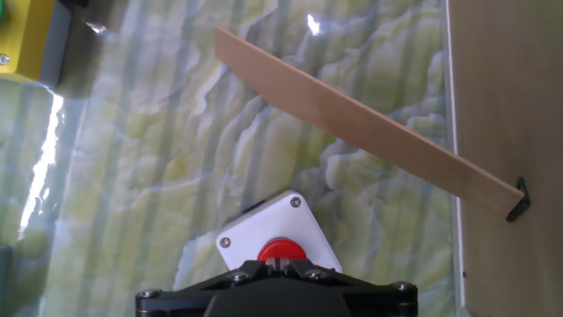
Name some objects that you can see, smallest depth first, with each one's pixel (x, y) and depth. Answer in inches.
black hinge: [524, 203], 8.2 in
brown wooden board: [507, 56], 9.0 in
white box with red button: [288, 215], 11.3 in
yellow box: [33, 33], 11.3 in
brown wooden board: [287, 88], 11.9 in

